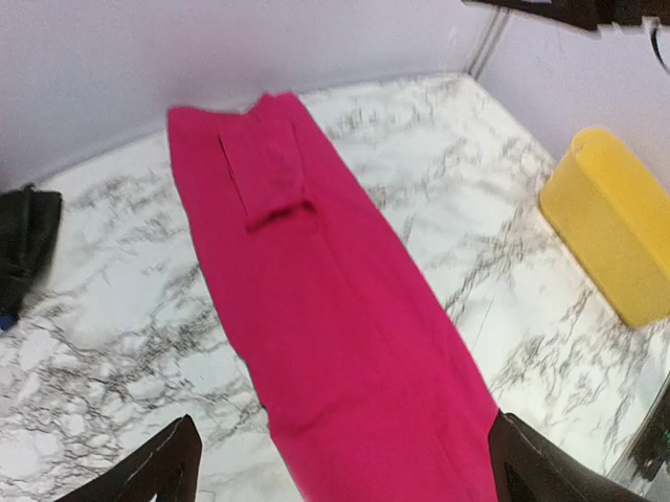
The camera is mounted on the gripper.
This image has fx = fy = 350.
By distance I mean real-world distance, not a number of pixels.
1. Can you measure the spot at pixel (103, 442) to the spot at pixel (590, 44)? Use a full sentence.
The segment joining the spot at pixel (103, 442) and the spot at pixel (590, 44) has a length of 90.2 centimetres.
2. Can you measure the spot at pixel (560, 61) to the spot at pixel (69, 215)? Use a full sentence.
The segment joining the spot at pixel (560, 61) and the spot at pixel (69, 215) has a length of 85.0 centimetres.
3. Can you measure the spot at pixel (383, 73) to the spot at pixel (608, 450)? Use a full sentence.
The segment joining the spot at pixel (383, 73) and the spot at pixel (608, 450) has a length of 70.4 centimetres.
